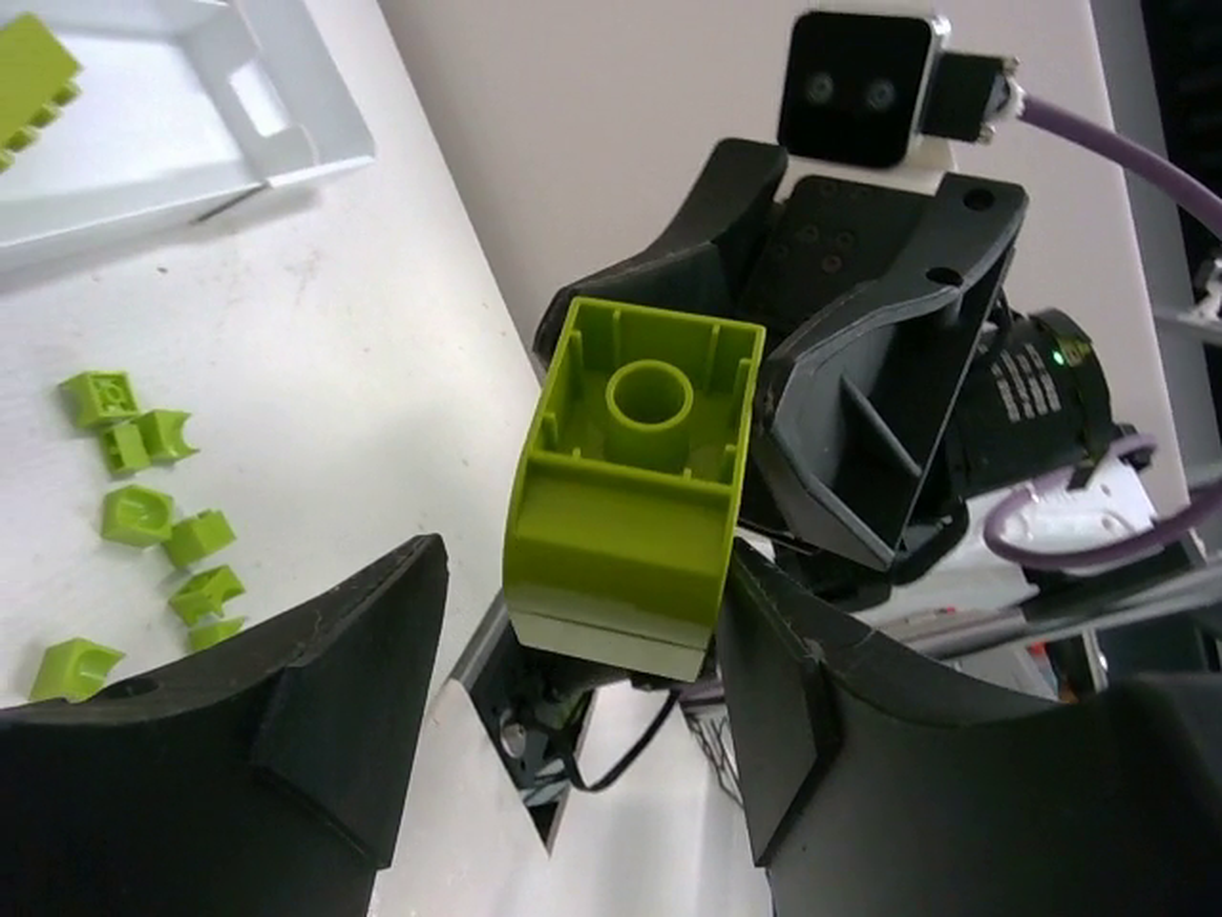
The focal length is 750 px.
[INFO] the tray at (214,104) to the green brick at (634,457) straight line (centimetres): 36
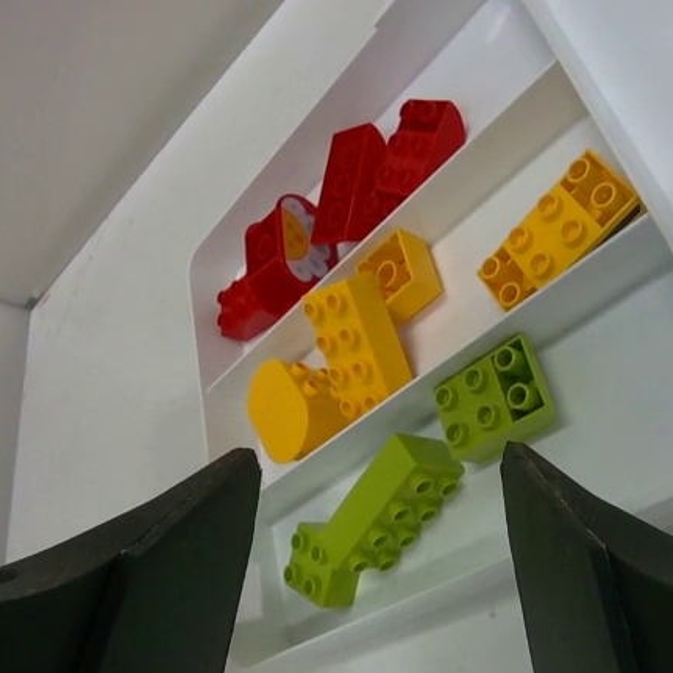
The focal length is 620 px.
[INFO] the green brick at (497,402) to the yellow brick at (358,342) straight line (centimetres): 7
